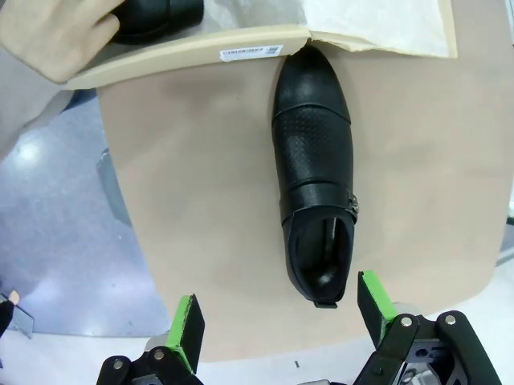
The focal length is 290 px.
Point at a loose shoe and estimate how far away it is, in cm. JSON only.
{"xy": [313, 168], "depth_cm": 26.8}
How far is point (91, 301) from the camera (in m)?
1.483
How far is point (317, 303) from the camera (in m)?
0.288
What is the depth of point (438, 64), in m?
0.289
